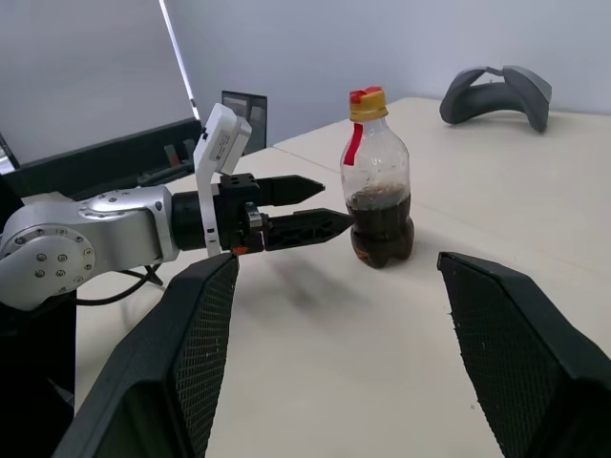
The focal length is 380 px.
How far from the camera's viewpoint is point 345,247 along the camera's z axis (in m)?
0.397

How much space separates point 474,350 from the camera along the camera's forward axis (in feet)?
0.272

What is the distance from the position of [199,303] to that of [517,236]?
369 mm

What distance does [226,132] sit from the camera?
25.4 centimetres

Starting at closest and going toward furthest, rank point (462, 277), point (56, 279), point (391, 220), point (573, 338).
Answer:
point (573, 338) < point (462, 277) < point (56, 279) < point (391, 220)

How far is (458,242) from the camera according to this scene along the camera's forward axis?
0.366 m

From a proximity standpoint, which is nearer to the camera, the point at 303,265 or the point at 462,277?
the point at 462,277

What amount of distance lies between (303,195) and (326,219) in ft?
0.242

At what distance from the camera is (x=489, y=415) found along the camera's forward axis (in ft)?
0.251

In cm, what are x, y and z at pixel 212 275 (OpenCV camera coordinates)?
(-1.8, 1.0, 8.0)

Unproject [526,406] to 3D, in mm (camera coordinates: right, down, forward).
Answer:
(40, 31, 65)

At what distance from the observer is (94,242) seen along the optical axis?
260 mm

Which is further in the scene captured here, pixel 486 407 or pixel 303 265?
pixel 303 265

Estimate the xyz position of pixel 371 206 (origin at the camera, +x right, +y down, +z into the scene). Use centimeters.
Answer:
(6.4, -1.9, 32.4)

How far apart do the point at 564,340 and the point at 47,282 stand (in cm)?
29.1

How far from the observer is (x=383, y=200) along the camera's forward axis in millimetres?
321

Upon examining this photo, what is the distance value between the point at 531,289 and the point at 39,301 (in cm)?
29.7

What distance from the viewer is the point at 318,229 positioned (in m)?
0.308

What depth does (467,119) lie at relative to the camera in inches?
25.84

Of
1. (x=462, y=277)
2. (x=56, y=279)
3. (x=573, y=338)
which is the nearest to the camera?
(x=573, y=338)

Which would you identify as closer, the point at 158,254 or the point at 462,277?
the point at 462,277

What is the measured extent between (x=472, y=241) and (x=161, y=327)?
356 millimetres

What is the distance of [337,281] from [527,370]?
290mm
